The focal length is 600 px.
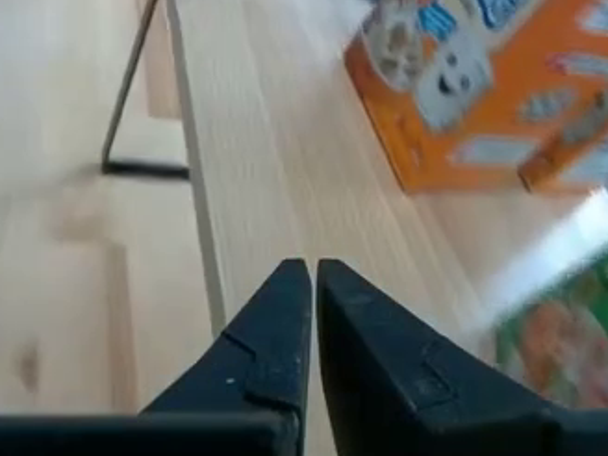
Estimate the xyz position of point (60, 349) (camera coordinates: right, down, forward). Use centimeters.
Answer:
(-11.5, 5.7, 28.1)

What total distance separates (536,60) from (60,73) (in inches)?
11.95

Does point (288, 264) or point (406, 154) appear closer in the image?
point (288, 264)

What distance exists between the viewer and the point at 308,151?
21.1 cm

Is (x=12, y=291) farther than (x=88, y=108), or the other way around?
(x=88, y=108)

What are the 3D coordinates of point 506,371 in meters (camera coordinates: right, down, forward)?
(0.060, 0.042, 0.185)

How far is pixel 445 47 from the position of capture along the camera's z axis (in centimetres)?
20.0

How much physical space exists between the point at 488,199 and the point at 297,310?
6.81 inches

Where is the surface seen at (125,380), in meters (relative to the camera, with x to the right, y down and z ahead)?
(-0.085, 0.072, 0.287)

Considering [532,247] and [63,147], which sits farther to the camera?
[63,147]

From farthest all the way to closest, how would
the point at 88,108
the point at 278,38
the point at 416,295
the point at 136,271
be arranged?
1. the point at 88,108
2. the point at 136,271
3. the point at 278,38
4. the point at 416,295

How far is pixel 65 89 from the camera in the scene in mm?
367

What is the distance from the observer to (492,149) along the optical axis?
0.21 metres

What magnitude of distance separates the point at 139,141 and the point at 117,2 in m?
0.14

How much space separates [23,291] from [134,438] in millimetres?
284

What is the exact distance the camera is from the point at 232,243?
0.574ft

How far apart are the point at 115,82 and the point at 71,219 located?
0.379 ft

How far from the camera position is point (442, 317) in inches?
7.64

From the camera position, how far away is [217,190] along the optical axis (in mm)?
184

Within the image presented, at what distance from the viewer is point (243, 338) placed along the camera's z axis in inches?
2.95

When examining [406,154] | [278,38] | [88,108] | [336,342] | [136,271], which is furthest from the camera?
[88,108]

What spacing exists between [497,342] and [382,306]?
0.12 m

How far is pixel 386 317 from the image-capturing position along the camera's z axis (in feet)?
0.27
